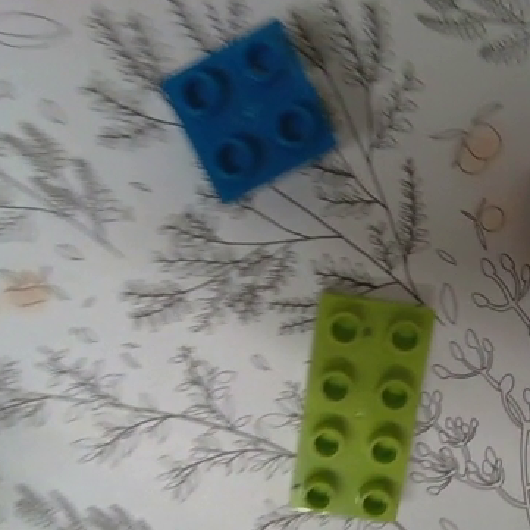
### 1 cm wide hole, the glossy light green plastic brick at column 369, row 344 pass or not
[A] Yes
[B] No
B

